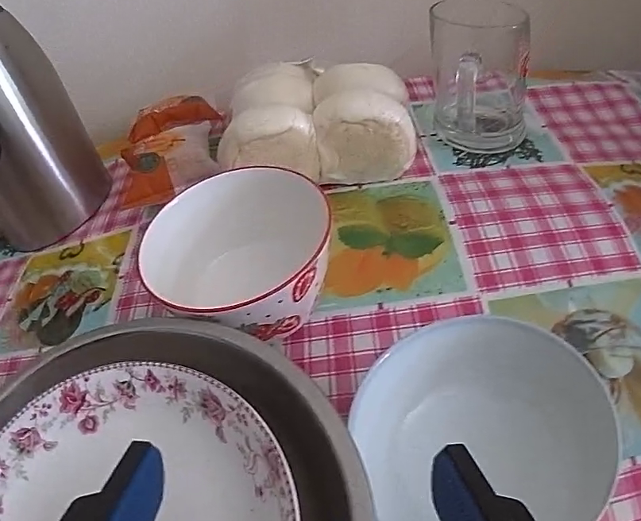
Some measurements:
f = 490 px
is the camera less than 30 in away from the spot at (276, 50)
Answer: yes
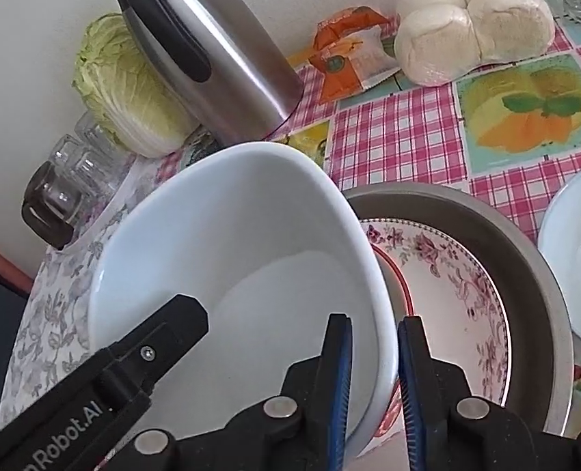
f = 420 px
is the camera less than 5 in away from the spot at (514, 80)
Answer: no
